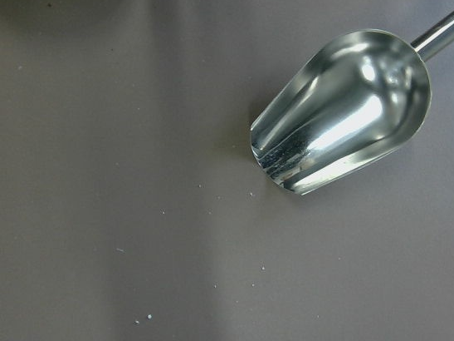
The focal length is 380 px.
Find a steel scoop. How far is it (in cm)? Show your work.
Position in the image: (344, 112)
Edges: (359, 31), (426, 114)
Size in pixels = sqrt((426 - 359)^2 + (114 - 31)^2) = 107 px
Actual size: about 8.1 cm
Depth = focal length * actual size / size in pixels = 380 * 8.1 / 107 = 28.8 cm
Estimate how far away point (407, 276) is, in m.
0.326
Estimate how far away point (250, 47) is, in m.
0.329
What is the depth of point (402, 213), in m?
0.328
